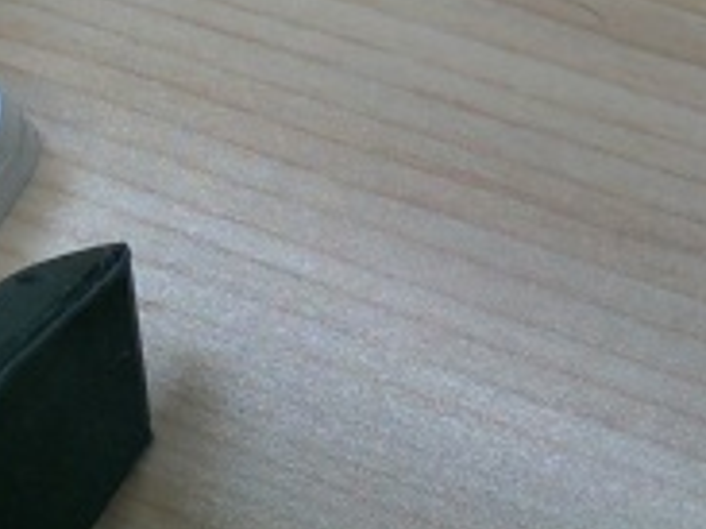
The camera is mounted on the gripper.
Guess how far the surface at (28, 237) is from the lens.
11.4 cm
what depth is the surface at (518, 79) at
11.5 cm
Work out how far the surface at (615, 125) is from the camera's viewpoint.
11.0 cm
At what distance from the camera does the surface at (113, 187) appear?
11.6 cm
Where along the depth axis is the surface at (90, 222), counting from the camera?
11.4 cm
